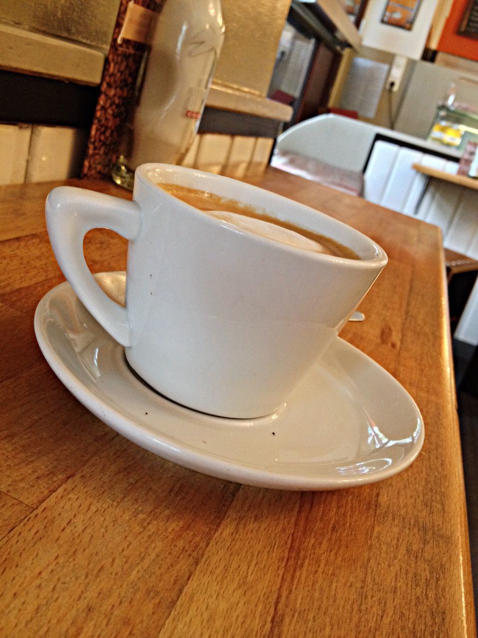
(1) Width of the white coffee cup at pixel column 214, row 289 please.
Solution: My estimate is 11.0 cm.
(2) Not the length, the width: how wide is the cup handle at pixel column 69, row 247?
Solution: Around 3.0 cm across.
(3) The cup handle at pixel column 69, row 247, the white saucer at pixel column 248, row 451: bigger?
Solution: That's the white saucer.
